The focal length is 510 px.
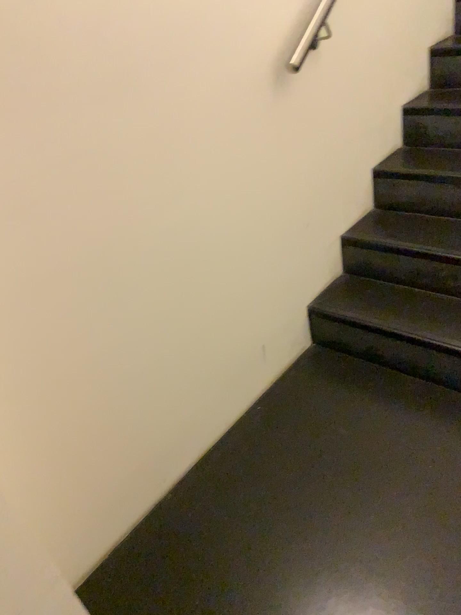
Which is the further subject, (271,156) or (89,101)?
(271,156)

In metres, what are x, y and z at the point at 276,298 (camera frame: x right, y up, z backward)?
(0.16, 0.01, -1.77)

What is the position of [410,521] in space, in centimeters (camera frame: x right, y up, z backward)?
(47, -57, -133)

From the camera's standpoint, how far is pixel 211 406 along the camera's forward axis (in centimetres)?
163

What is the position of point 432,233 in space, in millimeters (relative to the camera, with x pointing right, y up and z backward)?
(753, 252, -1897)

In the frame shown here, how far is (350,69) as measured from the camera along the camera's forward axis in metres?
1.78

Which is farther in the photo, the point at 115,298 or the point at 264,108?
the point at 264,108

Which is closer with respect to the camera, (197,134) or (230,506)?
(197,134)

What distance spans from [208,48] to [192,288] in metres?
0.62

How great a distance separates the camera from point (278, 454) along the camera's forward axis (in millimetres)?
1607

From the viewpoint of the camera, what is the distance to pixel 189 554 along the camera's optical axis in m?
1.37

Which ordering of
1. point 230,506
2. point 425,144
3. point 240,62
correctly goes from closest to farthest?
point 240,62
point 230,506
point 425,144

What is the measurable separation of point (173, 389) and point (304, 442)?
1.54 feet

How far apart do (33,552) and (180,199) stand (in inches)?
34.1

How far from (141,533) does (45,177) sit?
1.02 metres

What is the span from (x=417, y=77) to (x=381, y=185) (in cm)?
53

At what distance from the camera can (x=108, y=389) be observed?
1293 millimetres

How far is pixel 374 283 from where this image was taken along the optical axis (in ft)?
6.48

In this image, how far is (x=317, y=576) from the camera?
126 centimetres

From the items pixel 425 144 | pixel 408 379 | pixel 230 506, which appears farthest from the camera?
pixel 425 144

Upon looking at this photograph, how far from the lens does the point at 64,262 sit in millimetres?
1112

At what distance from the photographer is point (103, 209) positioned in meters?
1.15

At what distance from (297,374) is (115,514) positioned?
809 millimetres
